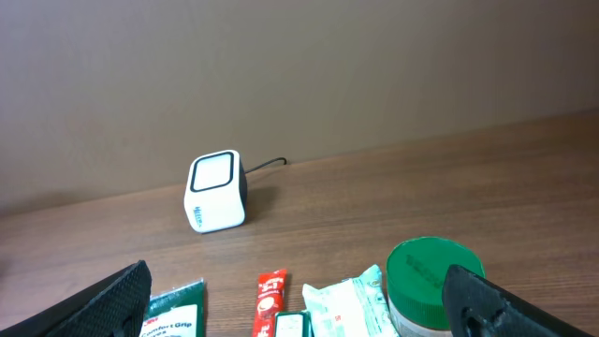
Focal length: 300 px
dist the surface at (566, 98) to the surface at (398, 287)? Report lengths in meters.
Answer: ~0.568 meters
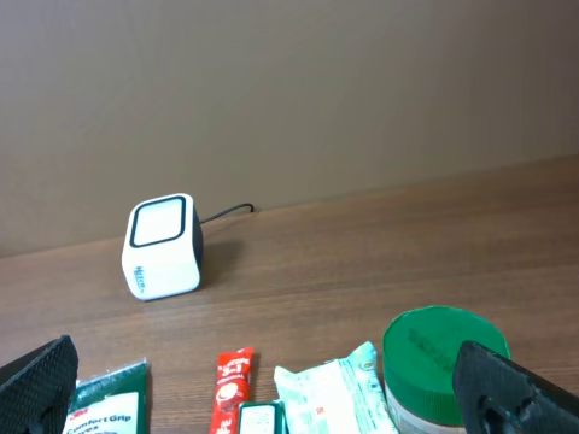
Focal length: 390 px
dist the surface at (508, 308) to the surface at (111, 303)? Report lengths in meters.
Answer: ~0.435 meters
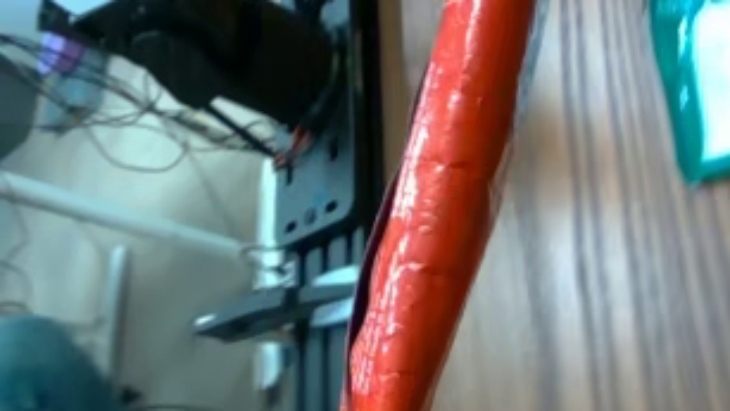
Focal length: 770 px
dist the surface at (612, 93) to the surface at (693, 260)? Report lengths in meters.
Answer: ~0.085 meters
